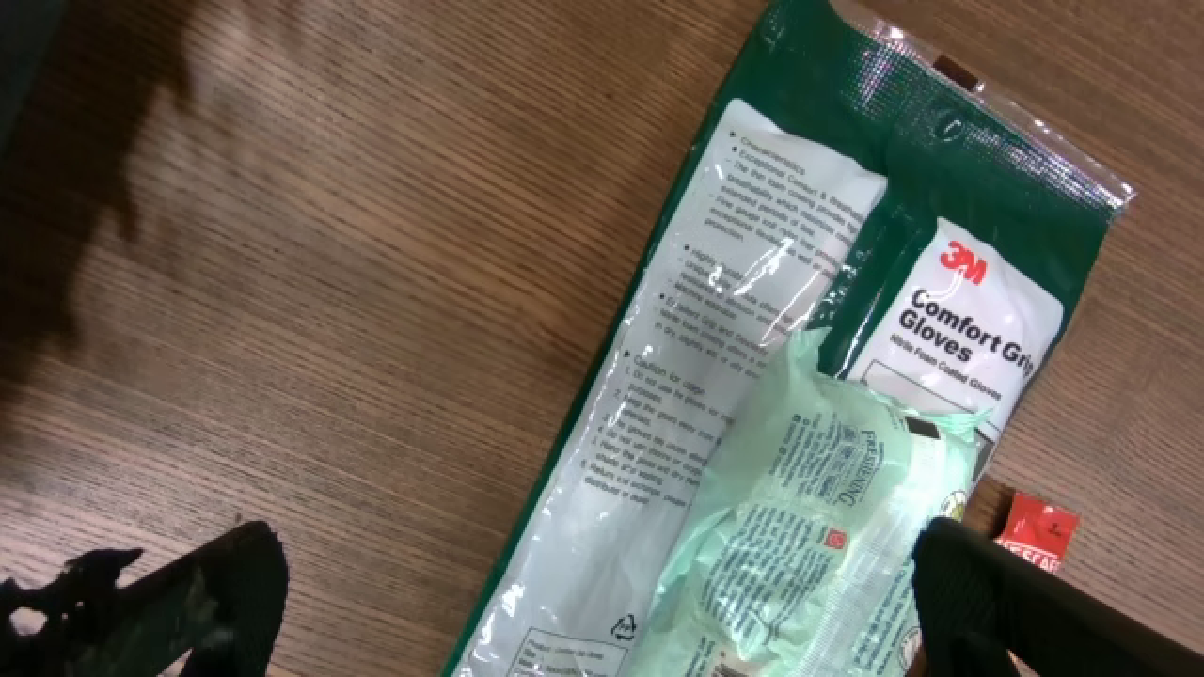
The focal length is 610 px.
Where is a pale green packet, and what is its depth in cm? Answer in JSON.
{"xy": [838, 469], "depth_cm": 15.1}
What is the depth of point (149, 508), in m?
0.169
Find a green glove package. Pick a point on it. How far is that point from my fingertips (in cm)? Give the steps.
Where the fingertips would meet: at (598, 556), depth ≈ 9.5 cm
Green glove package: at (888, 215), depth ≈ 18.0 cm
Forward = object depth − fingertip depth = 18.0 − 9.5 = 8.5 cm
Right of the fingertips ≈ 8.5 cm
Down from the fingertips ≈ -7.1 cm
Distance = √(forward² + right² + down²) = √(8.5² + 8.5² + (-7.1)²) = 14.0 cm
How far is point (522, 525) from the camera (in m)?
0.183
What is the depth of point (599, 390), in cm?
18.1
